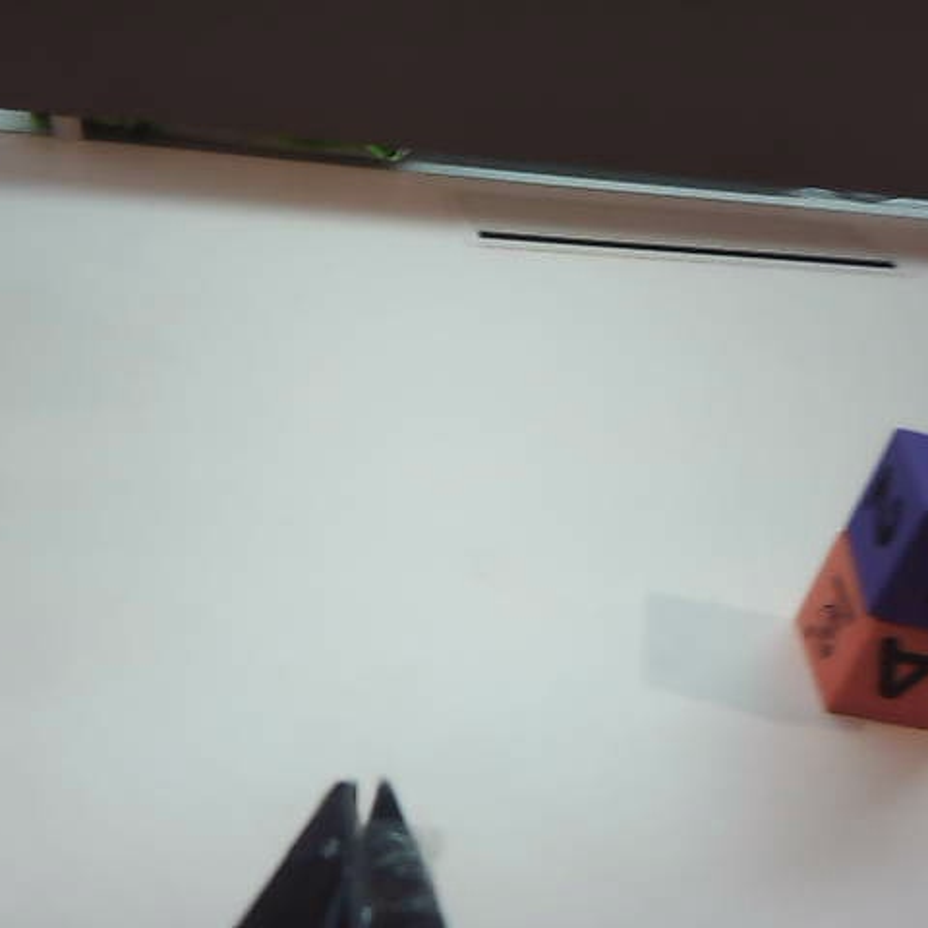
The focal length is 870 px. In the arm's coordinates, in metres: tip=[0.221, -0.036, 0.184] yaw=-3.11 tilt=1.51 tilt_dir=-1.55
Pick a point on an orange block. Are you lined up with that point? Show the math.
Orange block: at (888, 652)
Spot straight below the gripper: below the picture
Error right in the picture ≈ 0.184 m
Error up in the picture ≈ 0.176 m
Picture right, in the arm's axes = (cos(yaw), sin(yaw)) = (cos(-3.11), sin(-3.11)) = (-1.000, -0.032)
Picture up, in the arm's axes = (-sin(yaw), cos(yaw)) = (0.032, -1.000)
Move = error right × picture right + error up × picture up = 0.184 × (-1.000, -0.032) + 0.176 × (0.032, -1.000) = (-0.178, -0.182) m
Goal = tip + move = (0.221, -0.036) + (-0.178, -0.182) = (0.043, -0.218) m
Distance to move = √((-0.178)² + (-0.182)²) = 0.255 m
Lined up (within 0.02 m)? 0.255 ≥ 0.02, so no
